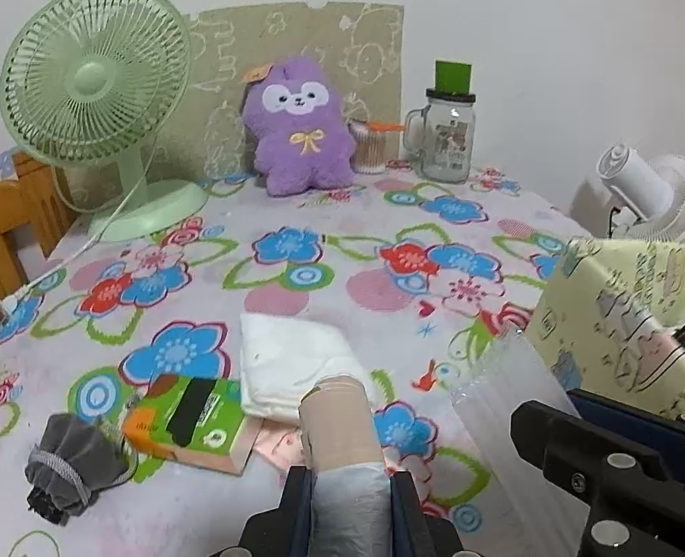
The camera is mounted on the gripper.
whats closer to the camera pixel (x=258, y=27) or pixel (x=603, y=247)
pixel (x=603, y=247)

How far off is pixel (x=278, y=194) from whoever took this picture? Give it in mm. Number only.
546

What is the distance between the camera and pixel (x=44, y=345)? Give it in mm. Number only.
300

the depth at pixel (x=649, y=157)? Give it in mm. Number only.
816

